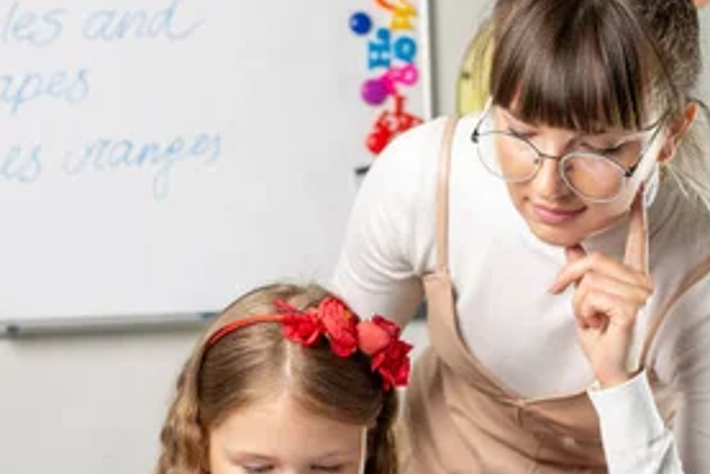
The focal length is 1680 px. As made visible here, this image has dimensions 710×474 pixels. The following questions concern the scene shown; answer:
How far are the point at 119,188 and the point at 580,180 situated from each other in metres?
1.01

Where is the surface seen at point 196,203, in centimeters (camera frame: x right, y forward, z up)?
(-22, 230, 5)

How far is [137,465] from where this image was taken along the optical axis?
2.31 meters

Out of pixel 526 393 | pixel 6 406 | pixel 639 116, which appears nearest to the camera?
pixel 639 116

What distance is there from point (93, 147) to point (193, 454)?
818 millimetres

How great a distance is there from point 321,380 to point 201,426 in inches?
5.8

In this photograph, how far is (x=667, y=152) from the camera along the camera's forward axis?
1.47 metres

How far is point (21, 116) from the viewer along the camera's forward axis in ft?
7.36

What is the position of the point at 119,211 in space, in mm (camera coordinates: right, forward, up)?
(-318, 2272, 34)

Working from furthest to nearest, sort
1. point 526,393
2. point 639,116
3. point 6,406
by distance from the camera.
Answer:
point 6,406 > point 526,393 > point 639,116

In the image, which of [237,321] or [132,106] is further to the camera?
[132,106]

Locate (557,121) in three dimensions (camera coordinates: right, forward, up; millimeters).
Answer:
(164, 1369, 93)

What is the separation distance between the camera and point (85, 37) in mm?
2262

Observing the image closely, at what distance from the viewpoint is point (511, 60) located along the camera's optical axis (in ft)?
4.59

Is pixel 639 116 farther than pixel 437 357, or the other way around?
pixel 437 357

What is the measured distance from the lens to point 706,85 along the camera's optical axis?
8.27 ft

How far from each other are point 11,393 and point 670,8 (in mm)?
1149

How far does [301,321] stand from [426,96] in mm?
951

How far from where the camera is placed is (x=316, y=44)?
7.69ft

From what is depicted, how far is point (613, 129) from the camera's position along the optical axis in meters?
1.37

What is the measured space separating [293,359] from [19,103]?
0.91 metres

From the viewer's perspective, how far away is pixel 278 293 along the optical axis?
161cm
